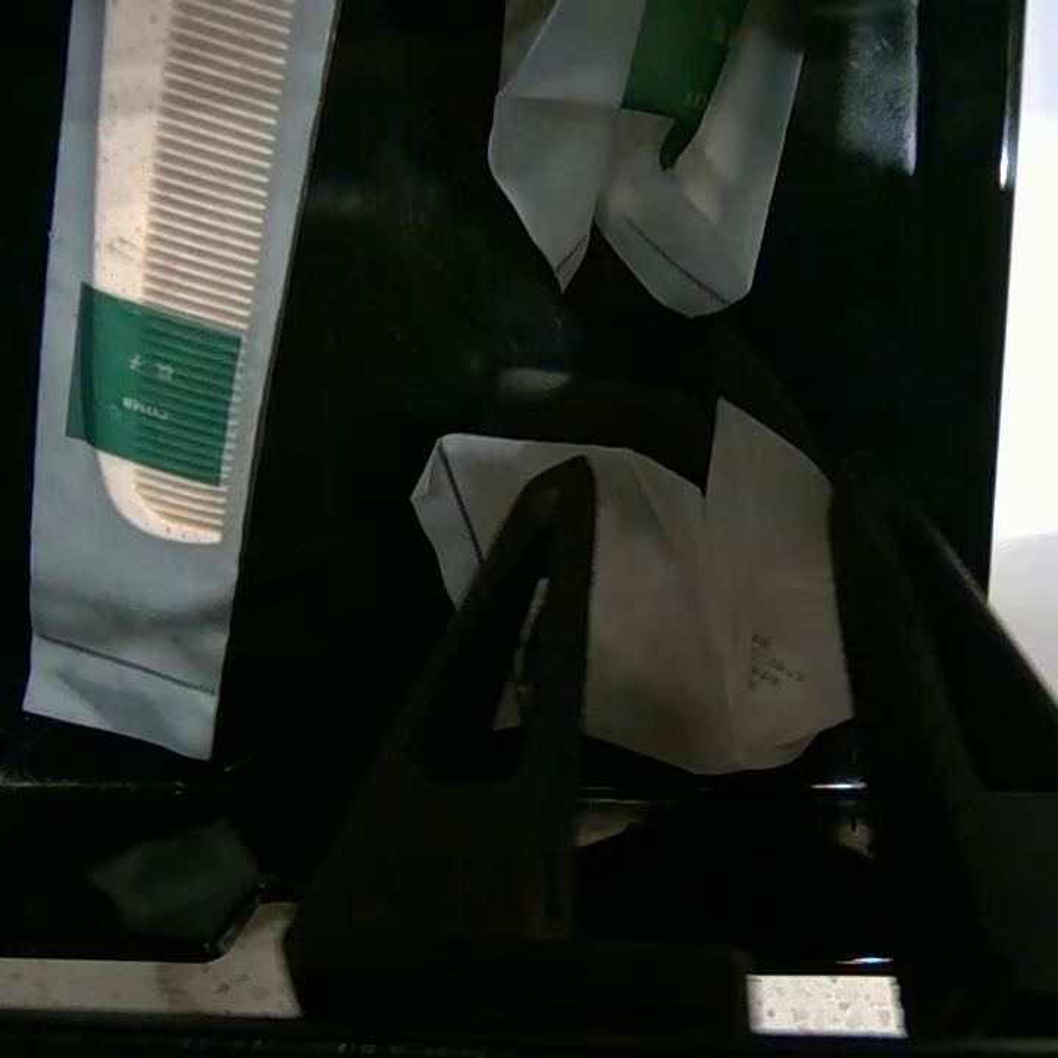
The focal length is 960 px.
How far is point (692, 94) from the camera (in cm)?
11.1
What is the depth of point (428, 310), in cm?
15.9
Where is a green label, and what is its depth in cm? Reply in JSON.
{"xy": [155, 362], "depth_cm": 16.2}
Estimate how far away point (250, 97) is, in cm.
14.6
